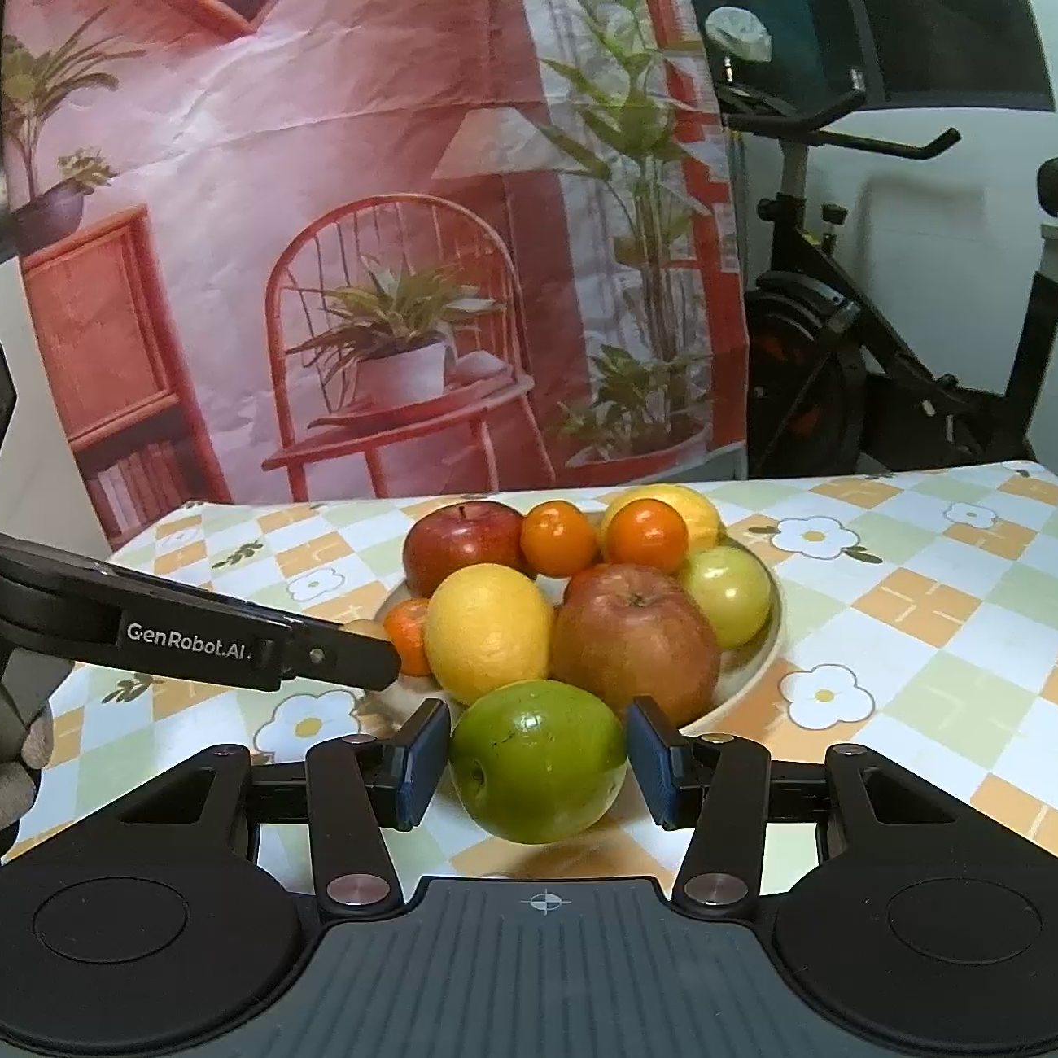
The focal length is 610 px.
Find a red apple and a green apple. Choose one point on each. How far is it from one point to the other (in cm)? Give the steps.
Red apple: pixel (631, 633), depth ≈ 20.5 cm
Green apple: pixel (536, 751), depth ≈ 13.3 cm
Difference across the image ≈ 3.7 cm
Depth difference = 20.5 − 13.3 = 7.2 cm
Distance = √(difference across the image² + depth difference²) = √(3.7² + 7.2²) = 8.1 cm
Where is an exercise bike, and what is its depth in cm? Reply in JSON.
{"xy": [817, 409], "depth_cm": 118.3}
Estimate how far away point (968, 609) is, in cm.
25.7
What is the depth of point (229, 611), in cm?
14.0
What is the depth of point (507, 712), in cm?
13.9
